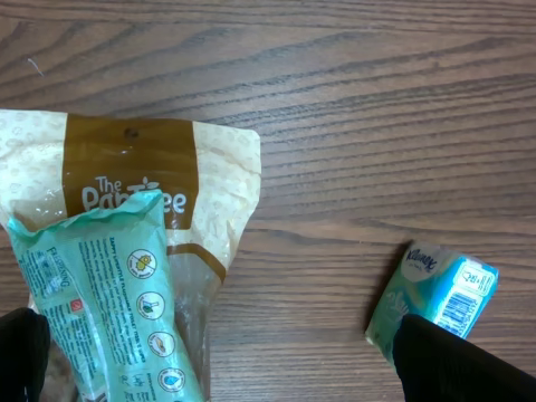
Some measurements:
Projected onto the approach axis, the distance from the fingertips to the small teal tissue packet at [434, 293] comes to 3in.
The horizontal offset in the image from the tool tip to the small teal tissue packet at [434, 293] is 5in to the right.
